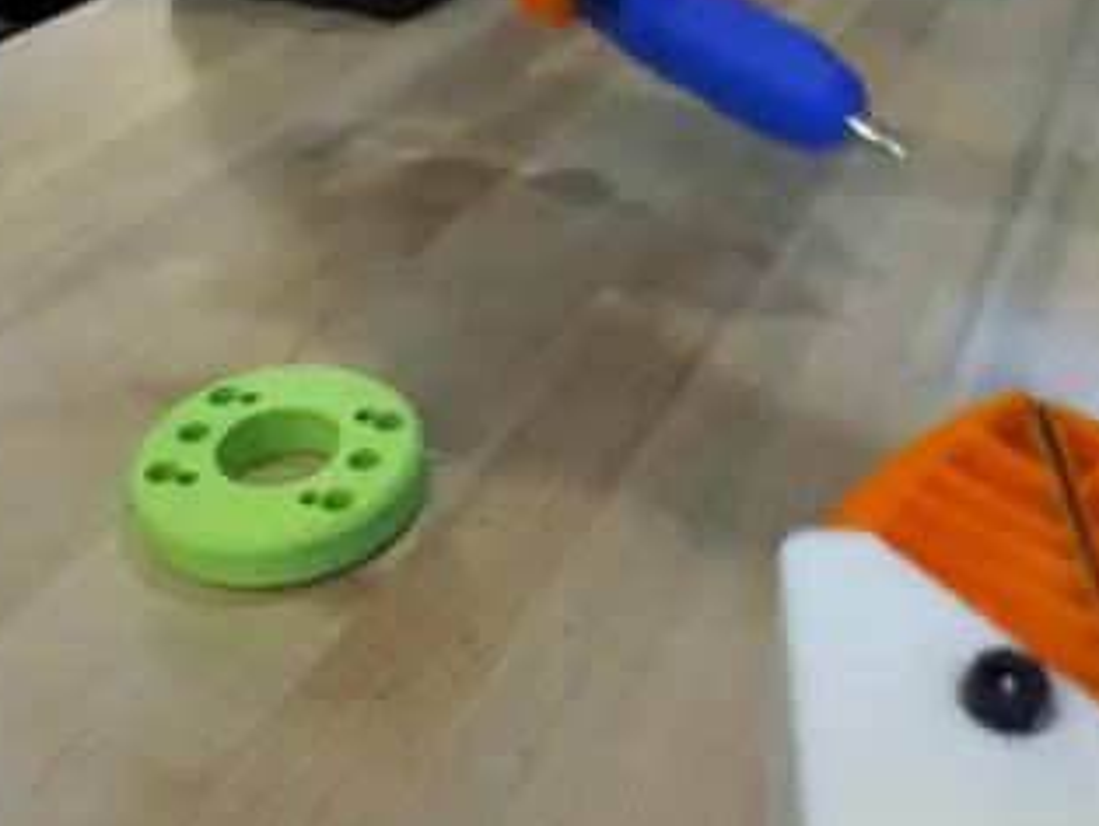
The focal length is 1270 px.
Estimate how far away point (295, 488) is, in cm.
38.6
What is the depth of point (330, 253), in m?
0.529
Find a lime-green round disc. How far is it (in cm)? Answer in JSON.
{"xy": [285, 460], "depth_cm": 42.2}
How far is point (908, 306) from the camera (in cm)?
51.5
